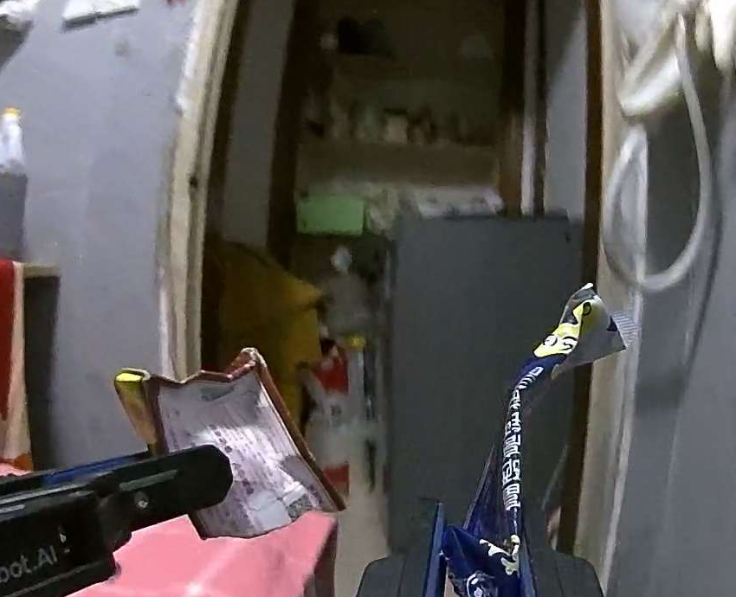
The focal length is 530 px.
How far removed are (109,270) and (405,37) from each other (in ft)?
5.704

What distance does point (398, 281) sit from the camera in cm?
115.2

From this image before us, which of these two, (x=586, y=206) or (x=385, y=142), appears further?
(x=385, y=142)

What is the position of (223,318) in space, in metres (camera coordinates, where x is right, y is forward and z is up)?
(-0.485, 1.740, -0.057)

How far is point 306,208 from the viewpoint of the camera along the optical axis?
1.957 m

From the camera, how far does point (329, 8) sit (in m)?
2.086

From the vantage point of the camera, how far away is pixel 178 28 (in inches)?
31.72

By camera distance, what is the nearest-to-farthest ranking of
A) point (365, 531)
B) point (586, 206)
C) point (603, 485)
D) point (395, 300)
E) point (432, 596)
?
point (432, 596) < point (603, 485) < point (586, 206) < point (395, 300) < point (365, 531)

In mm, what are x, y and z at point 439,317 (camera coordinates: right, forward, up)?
(156, 1156, -40)

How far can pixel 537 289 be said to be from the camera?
1.168 meters

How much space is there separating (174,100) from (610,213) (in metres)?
0.703

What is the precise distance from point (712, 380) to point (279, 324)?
52.67 inches

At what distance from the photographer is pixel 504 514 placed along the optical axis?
0.103 meters

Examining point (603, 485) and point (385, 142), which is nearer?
point (603, 485)

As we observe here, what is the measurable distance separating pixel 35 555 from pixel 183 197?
2.660ft

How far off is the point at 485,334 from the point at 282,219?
1.119 m

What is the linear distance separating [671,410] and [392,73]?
70.22 inches

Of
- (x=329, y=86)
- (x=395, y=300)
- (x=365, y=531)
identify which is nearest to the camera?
(x=395, y=300)

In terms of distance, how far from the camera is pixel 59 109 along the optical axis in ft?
2.660

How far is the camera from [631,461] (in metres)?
0.782

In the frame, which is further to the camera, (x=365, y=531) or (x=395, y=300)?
(x=365, y=531)

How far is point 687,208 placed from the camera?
2.407ft

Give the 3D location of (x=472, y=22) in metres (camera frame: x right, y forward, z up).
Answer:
(0.389, 2.051, 1.210)
